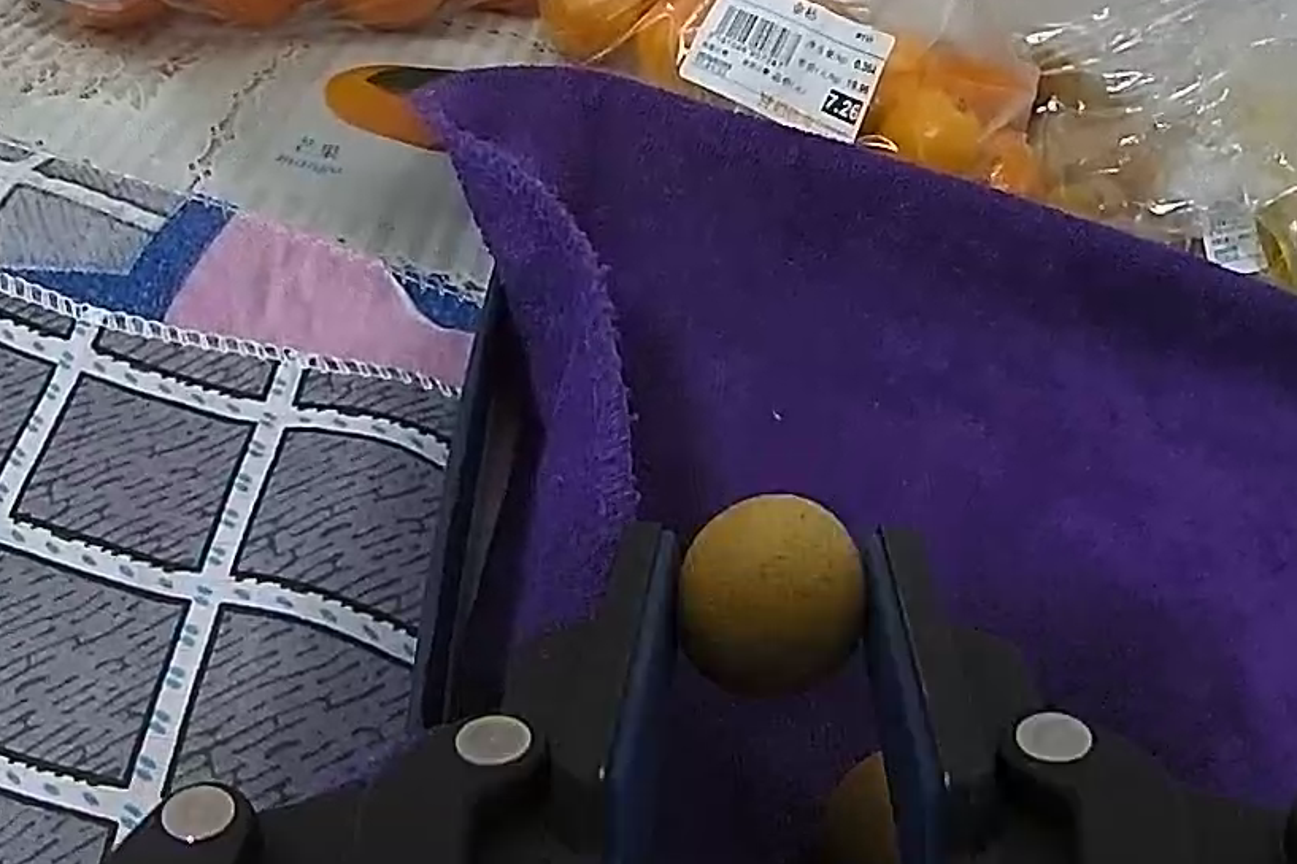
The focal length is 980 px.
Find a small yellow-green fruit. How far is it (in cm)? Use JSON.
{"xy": [769, 582], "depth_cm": 10.7}
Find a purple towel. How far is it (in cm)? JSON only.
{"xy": [1227, 510], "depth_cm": 23.3}
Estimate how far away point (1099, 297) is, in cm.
25.0
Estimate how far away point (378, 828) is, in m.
0.062
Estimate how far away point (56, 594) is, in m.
0.117
